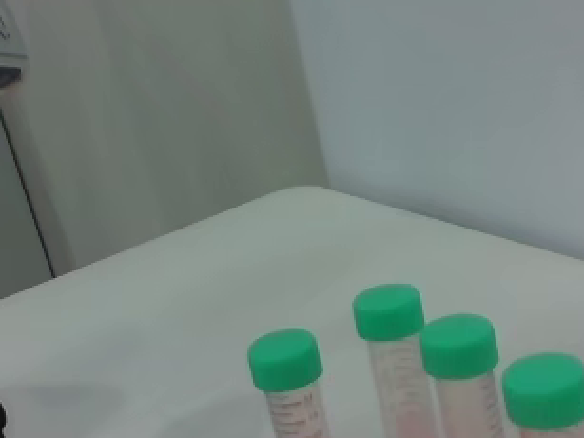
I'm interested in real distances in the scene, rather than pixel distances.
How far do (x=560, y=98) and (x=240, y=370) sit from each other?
23.2 cm

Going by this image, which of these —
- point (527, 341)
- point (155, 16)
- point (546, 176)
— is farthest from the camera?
point (155, 16)

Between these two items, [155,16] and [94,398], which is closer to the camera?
[94,398]

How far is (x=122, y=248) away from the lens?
6.379 feet

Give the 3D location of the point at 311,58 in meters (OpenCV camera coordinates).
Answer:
(0.014, -0.122, 0.872)

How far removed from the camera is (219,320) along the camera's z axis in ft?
2.281

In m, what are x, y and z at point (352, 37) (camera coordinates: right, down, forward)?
(0.043, -0.127, 0.809)

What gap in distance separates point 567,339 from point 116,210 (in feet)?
4.535

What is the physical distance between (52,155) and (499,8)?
1567 mm

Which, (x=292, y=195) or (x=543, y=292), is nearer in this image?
(x=543, y=292)

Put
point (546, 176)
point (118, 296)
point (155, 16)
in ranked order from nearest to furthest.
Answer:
point (546, 176) < point (118, 296) < point (155, 16)

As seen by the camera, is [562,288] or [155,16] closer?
[562,288]

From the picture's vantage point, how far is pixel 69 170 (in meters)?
2.061

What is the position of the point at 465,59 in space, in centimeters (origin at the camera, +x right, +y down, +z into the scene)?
(10.5, -9.7, 70.7)

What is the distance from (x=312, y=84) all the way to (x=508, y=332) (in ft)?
1.107

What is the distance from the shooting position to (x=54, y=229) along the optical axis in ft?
7.548

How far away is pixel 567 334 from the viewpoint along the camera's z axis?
0.590 meters

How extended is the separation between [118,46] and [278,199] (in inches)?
31.26

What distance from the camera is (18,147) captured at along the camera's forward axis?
231.3cm

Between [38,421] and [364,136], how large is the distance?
33.8 cm

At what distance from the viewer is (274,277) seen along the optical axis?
744 millimetres

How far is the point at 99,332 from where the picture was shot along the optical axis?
716mm

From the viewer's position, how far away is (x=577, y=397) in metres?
0.278
